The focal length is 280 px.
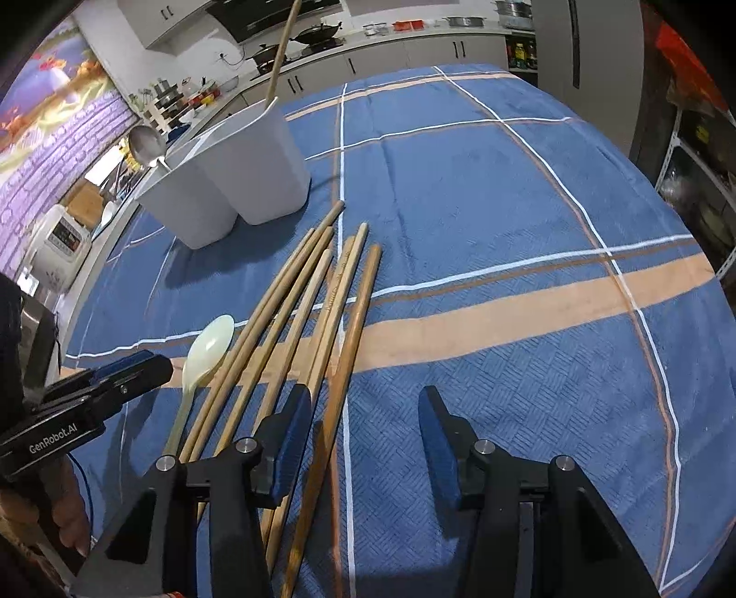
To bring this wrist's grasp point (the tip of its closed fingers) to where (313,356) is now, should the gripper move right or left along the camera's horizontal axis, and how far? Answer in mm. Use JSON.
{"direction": "left", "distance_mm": 29}

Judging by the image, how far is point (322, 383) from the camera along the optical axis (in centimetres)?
15.0

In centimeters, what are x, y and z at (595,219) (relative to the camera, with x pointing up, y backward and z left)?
(7.2, -14.4, -16.9)

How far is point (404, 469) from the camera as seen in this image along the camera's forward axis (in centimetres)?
11.7

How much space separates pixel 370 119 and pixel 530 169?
0.213m

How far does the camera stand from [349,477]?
0.122 metres

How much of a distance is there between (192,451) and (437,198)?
24.7 centimetres

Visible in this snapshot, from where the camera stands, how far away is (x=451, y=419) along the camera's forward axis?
0.092 m

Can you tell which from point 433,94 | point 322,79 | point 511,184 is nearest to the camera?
point 511,184

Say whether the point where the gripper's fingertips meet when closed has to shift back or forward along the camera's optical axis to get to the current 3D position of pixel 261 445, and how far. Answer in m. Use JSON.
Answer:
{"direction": "back", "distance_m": 0.053}

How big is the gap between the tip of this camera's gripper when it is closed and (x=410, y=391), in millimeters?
23

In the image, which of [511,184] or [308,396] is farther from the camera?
[511,184]

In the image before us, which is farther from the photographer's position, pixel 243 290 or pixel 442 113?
pixel 442 113

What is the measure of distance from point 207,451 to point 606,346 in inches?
9.61

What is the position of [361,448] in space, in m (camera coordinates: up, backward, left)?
(-0.063, -0.127, 0.001)

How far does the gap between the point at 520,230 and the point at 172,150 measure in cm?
137.9

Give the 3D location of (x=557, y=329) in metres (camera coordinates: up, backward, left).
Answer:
(-0.006, -0.125, -0.103)

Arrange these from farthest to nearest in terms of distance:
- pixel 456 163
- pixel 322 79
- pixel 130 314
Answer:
pixel 322 79, pixel 130 314, pixel 456 163

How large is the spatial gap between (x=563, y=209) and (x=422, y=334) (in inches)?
5.70

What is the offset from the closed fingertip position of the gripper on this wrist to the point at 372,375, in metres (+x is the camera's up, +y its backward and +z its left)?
(0.007, -0.015, -0.004)

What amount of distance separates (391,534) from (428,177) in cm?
24.1

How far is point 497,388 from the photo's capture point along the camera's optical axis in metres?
0.122

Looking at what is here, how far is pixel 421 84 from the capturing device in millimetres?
332

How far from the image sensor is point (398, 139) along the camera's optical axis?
0.249 m

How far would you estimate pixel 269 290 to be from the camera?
0.617 ft

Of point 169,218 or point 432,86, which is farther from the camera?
point 432,86

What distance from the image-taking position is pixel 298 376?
155 mm
